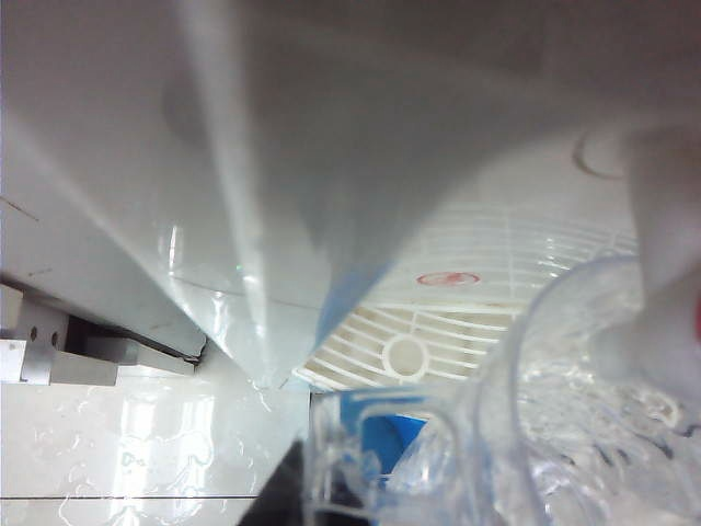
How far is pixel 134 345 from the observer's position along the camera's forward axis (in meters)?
0.457

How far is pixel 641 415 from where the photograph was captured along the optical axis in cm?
13.7

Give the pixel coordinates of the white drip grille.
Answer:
[438, 329]
